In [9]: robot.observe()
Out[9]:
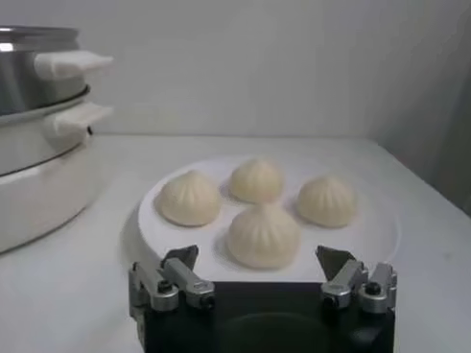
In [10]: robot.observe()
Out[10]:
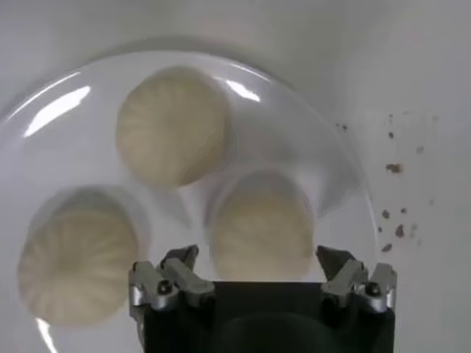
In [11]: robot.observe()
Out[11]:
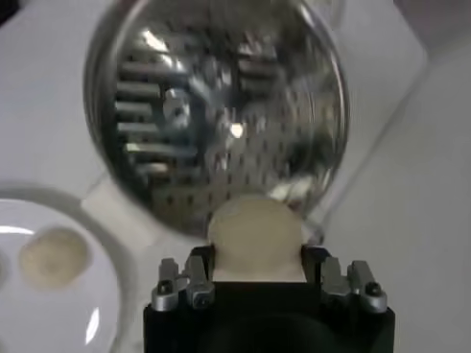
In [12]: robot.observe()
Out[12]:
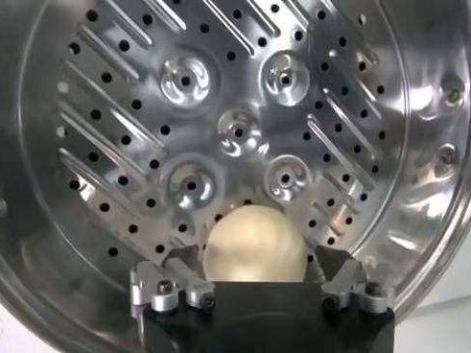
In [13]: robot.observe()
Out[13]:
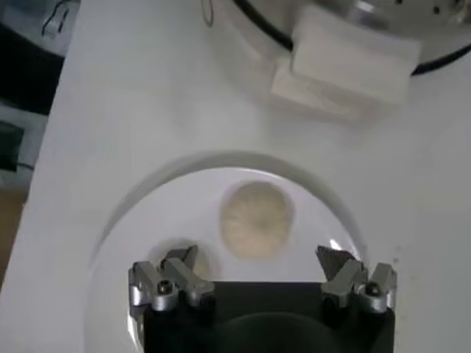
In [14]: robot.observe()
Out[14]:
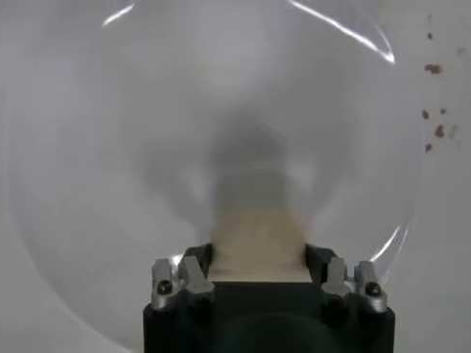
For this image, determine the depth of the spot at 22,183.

The camera is 235 mm from the spot at 22,183.

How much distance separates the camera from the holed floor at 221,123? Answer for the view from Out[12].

The camera is 224 mm from the holed floor at 221,123.

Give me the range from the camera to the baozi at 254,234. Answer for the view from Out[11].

Estimated at 234 mm.

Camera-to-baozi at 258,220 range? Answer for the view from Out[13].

The camera is 359 mm from the baozi at 258,220.

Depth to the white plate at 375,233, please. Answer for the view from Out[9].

Estimated at 352 mm.

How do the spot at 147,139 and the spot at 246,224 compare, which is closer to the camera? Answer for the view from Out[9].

The spot at 246,224.

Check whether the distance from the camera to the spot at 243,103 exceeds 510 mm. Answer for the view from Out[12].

no

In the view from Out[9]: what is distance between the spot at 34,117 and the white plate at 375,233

About 384 mm, straight-line.

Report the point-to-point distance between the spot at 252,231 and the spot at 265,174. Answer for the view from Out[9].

Roughly 139 mm.

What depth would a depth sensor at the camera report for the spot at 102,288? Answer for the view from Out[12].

It's roughly 209 mm from the lens.

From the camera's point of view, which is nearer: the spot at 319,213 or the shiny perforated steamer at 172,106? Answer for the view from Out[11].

the shiny perforated steamer at 172,106

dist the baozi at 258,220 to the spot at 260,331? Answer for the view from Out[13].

Around 235 mm.

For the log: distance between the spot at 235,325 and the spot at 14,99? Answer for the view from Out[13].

That's roughly 900 mm.

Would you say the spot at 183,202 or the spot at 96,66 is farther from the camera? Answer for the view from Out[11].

I think the spot at 183,202.

